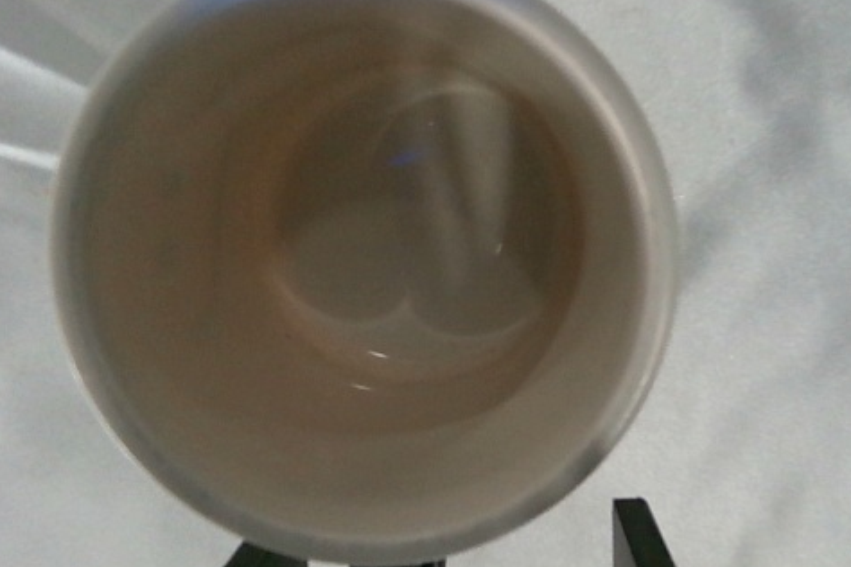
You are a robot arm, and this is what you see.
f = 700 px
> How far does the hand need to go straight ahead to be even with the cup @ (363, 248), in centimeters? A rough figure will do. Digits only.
2
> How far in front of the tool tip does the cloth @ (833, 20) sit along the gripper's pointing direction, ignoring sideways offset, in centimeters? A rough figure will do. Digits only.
4
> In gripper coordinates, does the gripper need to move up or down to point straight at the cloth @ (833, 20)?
up
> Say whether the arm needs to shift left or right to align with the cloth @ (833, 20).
right
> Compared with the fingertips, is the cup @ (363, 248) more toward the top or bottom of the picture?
top
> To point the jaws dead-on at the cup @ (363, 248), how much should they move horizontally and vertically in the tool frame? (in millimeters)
25 to the left, 63 up
